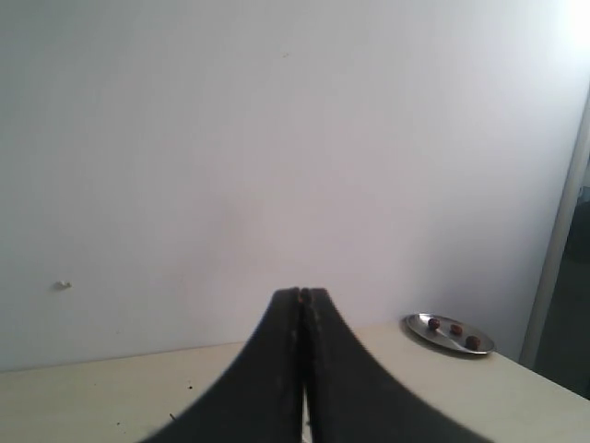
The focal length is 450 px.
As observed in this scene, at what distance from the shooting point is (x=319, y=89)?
729 mm

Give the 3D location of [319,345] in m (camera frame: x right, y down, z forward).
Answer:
(0.005, 0.028, 0.087)

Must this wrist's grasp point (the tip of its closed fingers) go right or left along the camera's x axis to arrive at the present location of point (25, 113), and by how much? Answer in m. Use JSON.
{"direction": "left", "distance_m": 0.334}

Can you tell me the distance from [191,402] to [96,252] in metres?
0.248

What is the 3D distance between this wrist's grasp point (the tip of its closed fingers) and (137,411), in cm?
57.6

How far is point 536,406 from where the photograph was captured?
67.8 centimetres

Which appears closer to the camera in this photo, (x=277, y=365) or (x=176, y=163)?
(x=277, y=365)

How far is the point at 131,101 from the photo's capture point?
61.5 cm

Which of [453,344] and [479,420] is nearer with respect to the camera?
[479,420]

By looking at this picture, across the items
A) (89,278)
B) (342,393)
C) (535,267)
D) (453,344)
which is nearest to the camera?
(342,393)

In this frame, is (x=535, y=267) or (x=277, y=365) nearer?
(x=277, y=365)

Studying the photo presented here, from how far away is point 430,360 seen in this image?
0.774 meters

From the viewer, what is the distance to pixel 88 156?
2.000 feet

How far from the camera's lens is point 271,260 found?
2.516 ft

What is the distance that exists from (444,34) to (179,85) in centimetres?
47.5

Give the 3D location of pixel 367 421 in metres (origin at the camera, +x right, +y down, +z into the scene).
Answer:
(0.010, 0.030, 0.062)

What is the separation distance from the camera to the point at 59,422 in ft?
1.815

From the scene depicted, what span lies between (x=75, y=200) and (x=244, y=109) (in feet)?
0.882

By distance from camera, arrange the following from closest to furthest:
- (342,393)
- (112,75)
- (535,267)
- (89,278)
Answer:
(342,393) < (112,75) < (89,278) < (535,267)

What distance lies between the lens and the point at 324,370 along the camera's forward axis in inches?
3.08

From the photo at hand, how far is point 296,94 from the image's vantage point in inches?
28.11

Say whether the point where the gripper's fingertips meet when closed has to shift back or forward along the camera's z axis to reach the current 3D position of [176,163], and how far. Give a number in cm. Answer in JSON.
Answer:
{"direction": "forward", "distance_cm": 54.1}

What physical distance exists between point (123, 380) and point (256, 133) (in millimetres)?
412

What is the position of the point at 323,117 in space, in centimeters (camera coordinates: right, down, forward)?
(4.8, -13.6, 74.3)

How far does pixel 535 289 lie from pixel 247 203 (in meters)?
0.768

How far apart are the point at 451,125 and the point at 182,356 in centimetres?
63.4

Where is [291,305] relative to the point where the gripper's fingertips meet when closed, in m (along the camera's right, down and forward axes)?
(-0.002, -0.008, -0.016)
